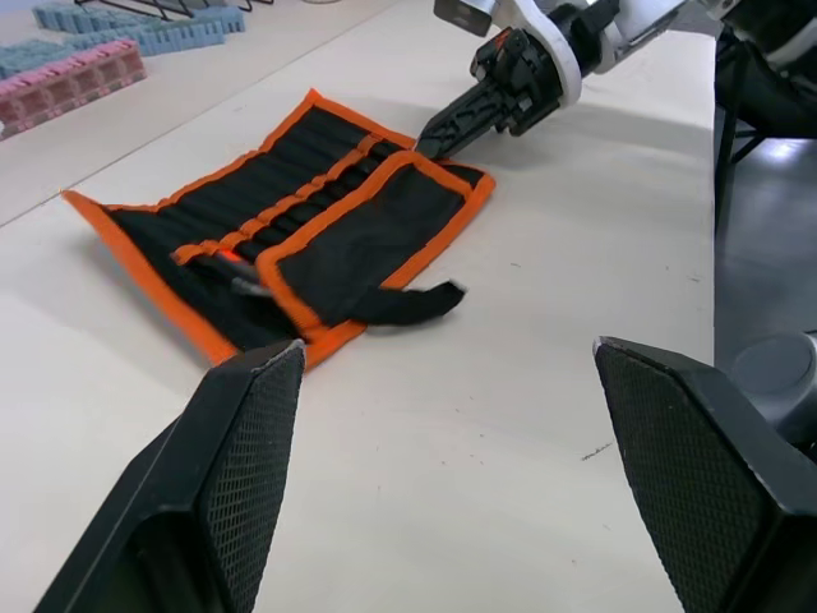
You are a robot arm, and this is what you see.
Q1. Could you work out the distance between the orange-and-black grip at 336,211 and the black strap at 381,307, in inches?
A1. roughly 3.2 in

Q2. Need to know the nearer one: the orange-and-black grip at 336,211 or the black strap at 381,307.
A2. the black strap

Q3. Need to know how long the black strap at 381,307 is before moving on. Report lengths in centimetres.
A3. roughly 5.1 cm

